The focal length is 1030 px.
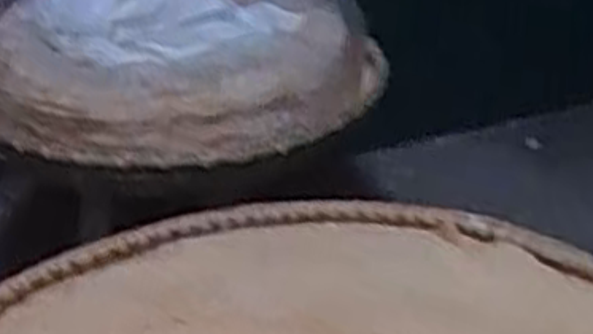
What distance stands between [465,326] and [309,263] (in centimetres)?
21.4

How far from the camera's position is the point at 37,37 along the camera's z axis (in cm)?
159.9

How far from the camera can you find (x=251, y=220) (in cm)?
128.2

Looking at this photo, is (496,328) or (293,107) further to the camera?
(293,107)

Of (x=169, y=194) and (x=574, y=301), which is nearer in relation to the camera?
(x=574, y=301)

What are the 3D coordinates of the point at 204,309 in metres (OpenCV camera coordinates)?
(-0.097, 0.149, 1.088)

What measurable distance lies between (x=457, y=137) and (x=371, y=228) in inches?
38.21

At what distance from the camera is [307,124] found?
58.47 inches

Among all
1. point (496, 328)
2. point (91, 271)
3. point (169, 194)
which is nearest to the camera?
point (496, 328)

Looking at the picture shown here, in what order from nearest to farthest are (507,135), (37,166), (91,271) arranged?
(91,271) < (37,166) < (507,135)

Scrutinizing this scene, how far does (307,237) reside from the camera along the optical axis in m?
1.242

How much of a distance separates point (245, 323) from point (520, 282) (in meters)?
0.308

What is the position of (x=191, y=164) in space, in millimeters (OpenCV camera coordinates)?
(-138, -3, 1356)

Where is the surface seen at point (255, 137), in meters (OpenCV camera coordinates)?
(-0.056, -0.040, 1.404)

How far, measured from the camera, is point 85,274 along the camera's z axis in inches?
46.06

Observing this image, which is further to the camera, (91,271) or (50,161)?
(50,161)

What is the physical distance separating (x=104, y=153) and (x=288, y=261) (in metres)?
0.338

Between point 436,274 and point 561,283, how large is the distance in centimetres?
14.0

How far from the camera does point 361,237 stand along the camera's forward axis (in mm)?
1222

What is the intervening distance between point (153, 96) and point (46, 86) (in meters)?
0.151

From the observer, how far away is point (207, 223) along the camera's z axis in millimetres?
1274

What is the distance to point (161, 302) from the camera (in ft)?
3.587

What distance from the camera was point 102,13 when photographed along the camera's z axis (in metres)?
1.615
